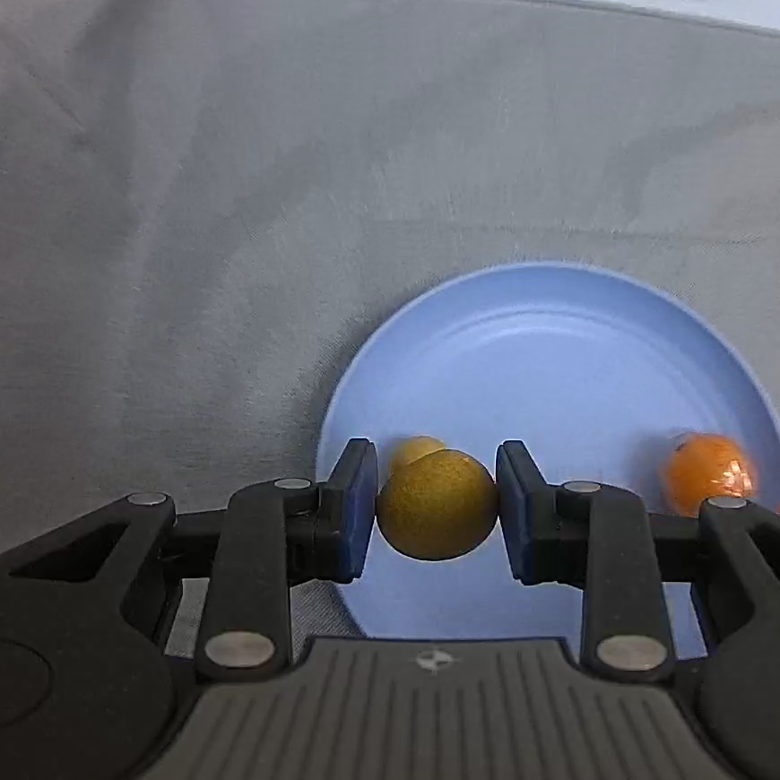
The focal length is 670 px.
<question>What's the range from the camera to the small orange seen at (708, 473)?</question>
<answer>That's 23.8 cm.</answer>
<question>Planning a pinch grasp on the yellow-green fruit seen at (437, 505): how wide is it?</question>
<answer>I'd put it at 2.5 cm.</answer>
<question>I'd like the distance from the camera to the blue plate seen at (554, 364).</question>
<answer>Approximately 28.3 cm.</answer>
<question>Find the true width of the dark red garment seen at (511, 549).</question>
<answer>I can't spot any dark red garment.</answer>
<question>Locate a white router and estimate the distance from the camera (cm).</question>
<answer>I can't answer that: there isn't a white router in the photo.</answer>
